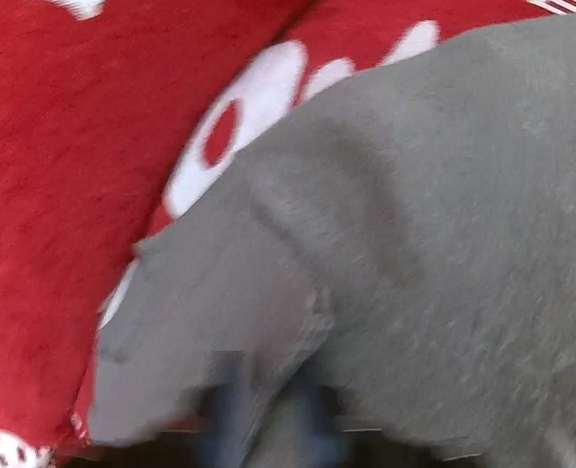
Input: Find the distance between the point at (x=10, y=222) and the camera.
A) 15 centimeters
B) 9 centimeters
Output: A)
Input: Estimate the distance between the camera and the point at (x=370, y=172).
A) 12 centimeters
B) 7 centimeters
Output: A)
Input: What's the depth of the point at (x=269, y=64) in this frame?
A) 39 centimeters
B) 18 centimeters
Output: B)
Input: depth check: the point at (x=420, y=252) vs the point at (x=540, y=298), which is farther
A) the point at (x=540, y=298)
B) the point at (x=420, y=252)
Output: B)
